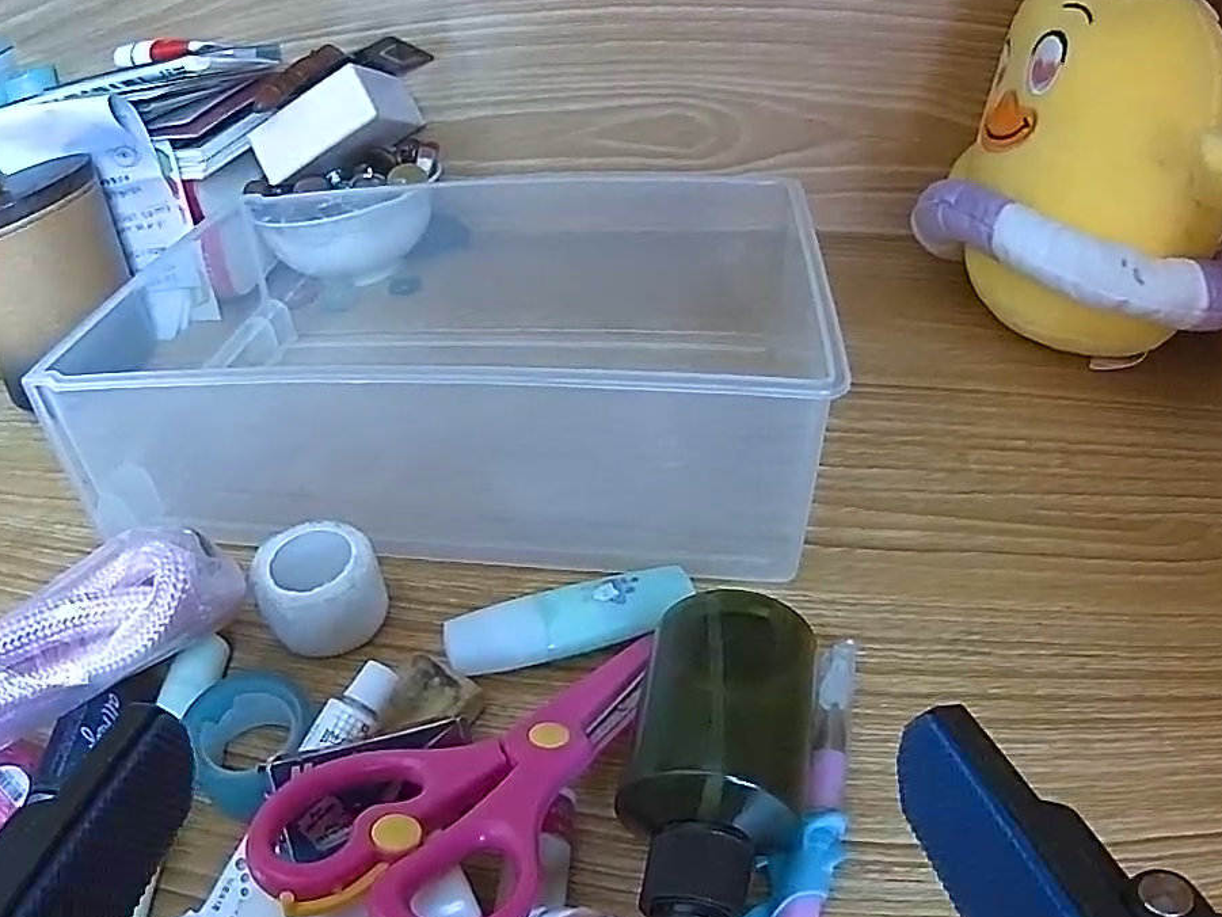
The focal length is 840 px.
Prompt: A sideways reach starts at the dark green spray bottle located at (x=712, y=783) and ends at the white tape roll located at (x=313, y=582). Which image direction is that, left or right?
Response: left

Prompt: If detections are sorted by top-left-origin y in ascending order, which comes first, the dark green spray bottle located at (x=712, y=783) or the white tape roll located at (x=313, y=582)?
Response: the white tape roll

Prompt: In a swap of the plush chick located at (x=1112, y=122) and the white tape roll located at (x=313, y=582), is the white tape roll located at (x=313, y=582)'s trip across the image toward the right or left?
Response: right

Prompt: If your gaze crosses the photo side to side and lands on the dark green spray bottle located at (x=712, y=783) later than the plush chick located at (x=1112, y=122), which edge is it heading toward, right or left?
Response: left

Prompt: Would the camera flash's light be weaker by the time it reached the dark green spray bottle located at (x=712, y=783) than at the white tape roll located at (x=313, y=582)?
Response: no

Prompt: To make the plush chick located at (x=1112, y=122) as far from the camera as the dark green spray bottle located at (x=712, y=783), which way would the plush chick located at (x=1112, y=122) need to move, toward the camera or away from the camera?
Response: toward the camera

